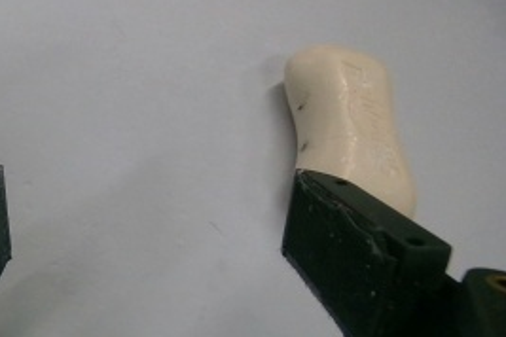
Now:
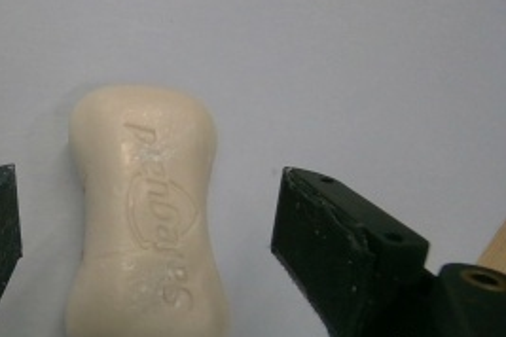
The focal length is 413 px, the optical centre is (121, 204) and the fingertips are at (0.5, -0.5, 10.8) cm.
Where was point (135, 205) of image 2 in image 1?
[354, 108]
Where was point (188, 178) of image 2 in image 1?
[385, 102]
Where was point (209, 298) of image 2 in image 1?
[409, 178]
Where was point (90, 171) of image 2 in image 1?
[312, 90]
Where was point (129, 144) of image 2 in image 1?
[346, 73]
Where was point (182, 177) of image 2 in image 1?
[382, 100]
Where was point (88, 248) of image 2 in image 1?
[312, 138]
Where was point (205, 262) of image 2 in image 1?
[402, 155]
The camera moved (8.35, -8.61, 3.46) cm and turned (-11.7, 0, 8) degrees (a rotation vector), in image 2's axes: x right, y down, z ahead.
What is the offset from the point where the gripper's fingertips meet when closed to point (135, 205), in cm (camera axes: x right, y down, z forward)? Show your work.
Same point in image 1: (354, 108)
Lens distortion: small
Corrected for the turn = (354, 108) rotated by (11.7, 0, -8) degrees = (350, -22)
Disparity in y = -22 - 205 = -227 px
Pixels from centre = -22 - 204 = -226 px
Depth = (focal length * move down - pixels from centre * move ahead) / disparity = (413 * (-8.61) - (-226) * 3.46) / (-227) = (-3555.93 - (-781.96)) / (-227) = -2773.97 / (-227) = 12.2 cm
Right of the camera = (x - centre x) * depth / focal length = (135 - 121) * 12.2 / 413 = 0.4 cm
Down from the camera = (y - centre y) * depth / focal length = (205 - 204) * 12.2 / 413 = 0.0 cm
Offset = (right, down, depth) - fingertips = (0.4, 0.0, 12.2) - (0.5, -0.5, 10.8) = (-0.1, 0.5, 1.4) cm
Is that point where the fingertips would close? maybe
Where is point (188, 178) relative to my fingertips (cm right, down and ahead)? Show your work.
Same point in image 1: (385, 102)
Lens distortion: small
Corrected for the turn = (385, 102) rotated by (11.7, 0, -8) degrees = (383, -34)
Disparity in y = -34 - 178 = -212 px
Pixels from centre = -34 - 204 = -238 px
Depth = (focal length * move down - pixels from centre * move ahead) / disparity = (413 * (-8.61) - (-238) * 3.46) / (-212) = (-3555.93 - (-823.48)) / (-212) = -2732.45 / (-212) = 12.9 cm
Right of the camera = (x - centre x) * depth / focal length = (188 - 121) * 12.9 / 413 = 2.1 cm
Down from the camera = (y - centre y) * depth / focal length = (178 - 204) * 12.9 / 413 = -0.8 cm
Offset = (right, down, depth) - fingertips = (2.1, -0.8, 12.9) - (0.5, -0.5, 10.8) = (1.6, -0.3, 2.1) cm
Is that point where the fingertips would close? no
